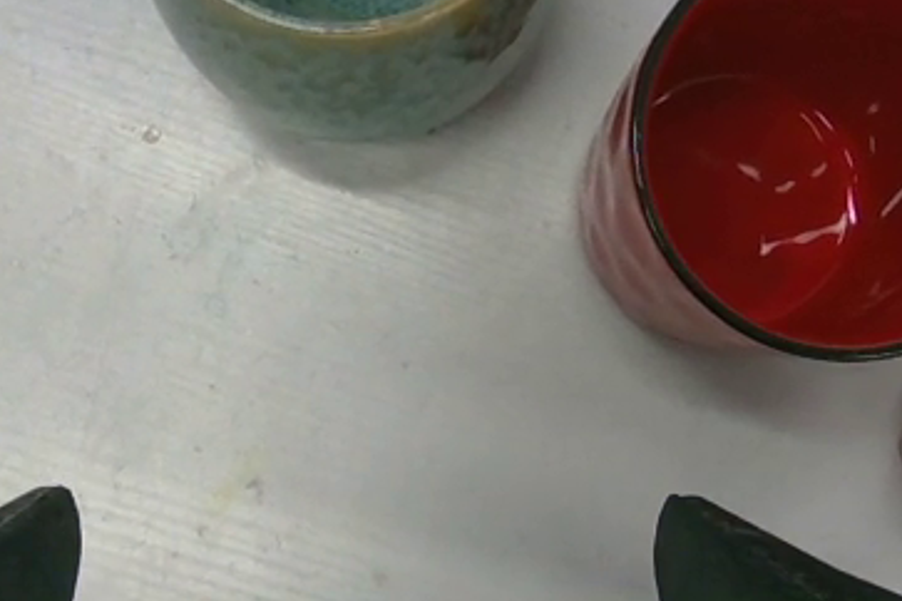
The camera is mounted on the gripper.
(1) If the gripper was sweeping rightward in the camera view to line up with the mug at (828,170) and stopped now, which describes its error, stopped short or overshot?
Solution: stopped short
(2) Splitting the image down the middle, would the right piece hold less or more of the mug than the left piece?
Solution: more
